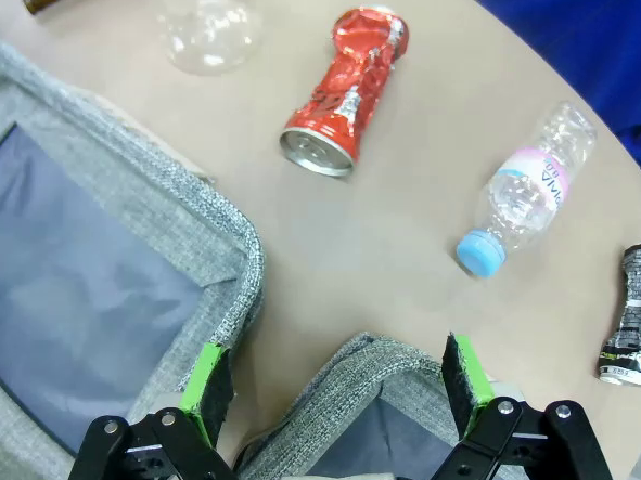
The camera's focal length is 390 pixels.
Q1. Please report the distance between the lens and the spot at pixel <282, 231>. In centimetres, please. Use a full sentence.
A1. Looking through the camera, the spot at pixel <282, 231> is about 26.5 centimetres away.

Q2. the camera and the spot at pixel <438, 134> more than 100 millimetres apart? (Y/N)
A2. Y

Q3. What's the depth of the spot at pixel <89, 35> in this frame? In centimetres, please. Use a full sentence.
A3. Along the camera's viewing axis, the spot at pixel <89, 35> is 26.5 centimetres out.

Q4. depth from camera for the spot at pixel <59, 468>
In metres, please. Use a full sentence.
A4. From where the picture was taken, the spot at pixel <59, 468> is about 0.191 metres away.

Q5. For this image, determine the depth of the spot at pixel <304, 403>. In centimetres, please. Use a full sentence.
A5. The spot at pixel <304, 403> is at a depth of 21.7 centimetres.

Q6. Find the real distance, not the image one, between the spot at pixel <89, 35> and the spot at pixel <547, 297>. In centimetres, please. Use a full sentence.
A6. The vector from the spot at pixel <89, 35> to the spot at pixel <547, 297> has a length of 44.7 centimetres.

